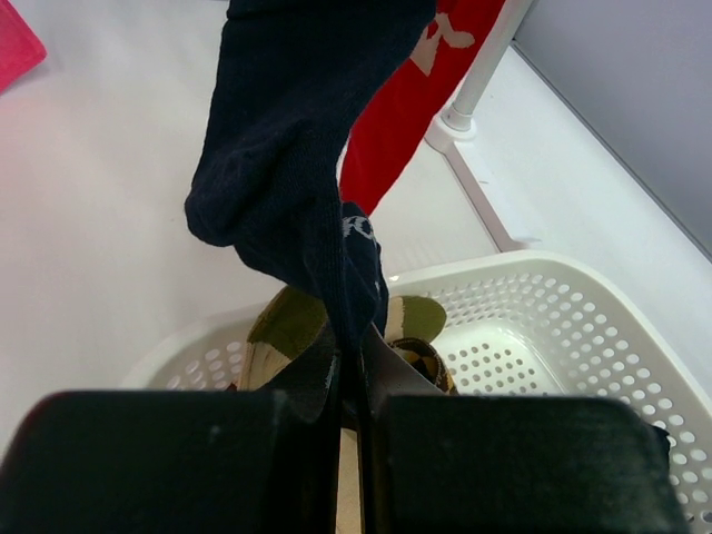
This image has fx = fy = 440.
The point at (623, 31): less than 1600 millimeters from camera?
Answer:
yes
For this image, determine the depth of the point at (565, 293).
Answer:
335 millimeters
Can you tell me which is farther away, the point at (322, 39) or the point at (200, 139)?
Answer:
the point at (200, 139)
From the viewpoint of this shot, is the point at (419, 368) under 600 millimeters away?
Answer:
yes
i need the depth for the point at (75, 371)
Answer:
263 millimeters
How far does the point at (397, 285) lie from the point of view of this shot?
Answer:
265 millimeters
